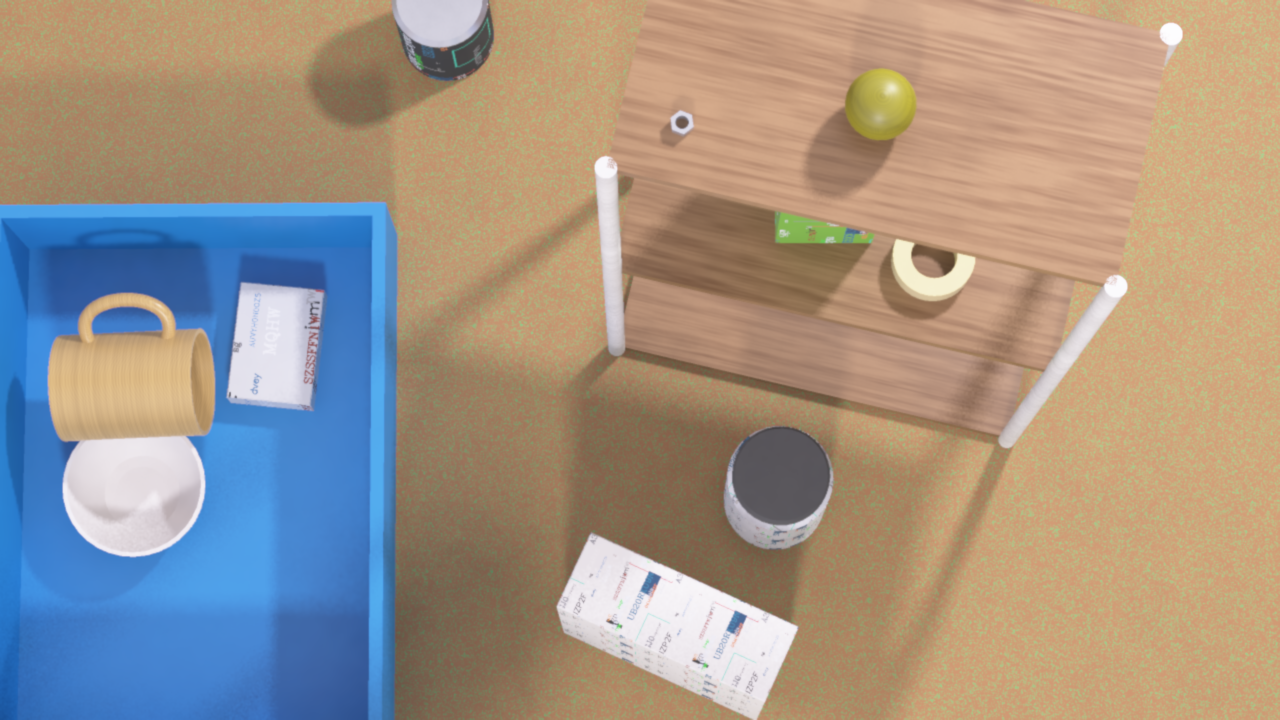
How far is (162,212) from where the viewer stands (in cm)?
250.8

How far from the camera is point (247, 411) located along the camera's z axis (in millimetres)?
2600

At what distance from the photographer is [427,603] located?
2.577 metres

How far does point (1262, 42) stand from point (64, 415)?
0.986m

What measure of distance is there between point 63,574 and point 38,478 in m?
0.078

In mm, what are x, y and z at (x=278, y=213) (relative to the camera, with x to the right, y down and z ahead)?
(-273, -110, 2507)

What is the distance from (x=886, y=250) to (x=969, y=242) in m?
0.311

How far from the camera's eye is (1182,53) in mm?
2650

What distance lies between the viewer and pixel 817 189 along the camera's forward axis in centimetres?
199.7

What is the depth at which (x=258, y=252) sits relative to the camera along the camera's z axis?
2622 mm

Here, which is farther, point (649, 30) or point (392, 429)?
point (392, 429)

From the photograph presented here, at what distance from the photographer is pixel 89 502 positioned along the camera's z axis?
8.439 feet

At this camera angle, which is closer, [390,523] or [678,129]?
[678,129]

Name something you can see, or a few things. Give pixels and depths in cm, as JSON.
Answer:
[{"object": "nut", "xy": [683, 116], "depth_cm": 200.0}]

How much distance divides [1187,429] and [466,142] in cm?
61.1

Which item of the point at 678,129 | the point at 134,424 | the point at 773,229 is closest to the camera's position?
the point at 678,129

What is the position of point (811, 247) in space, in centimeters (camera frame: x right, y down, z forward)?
(11.9, -7.8, 230.2)

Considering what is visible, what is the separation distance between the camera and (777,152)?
2.001 meters
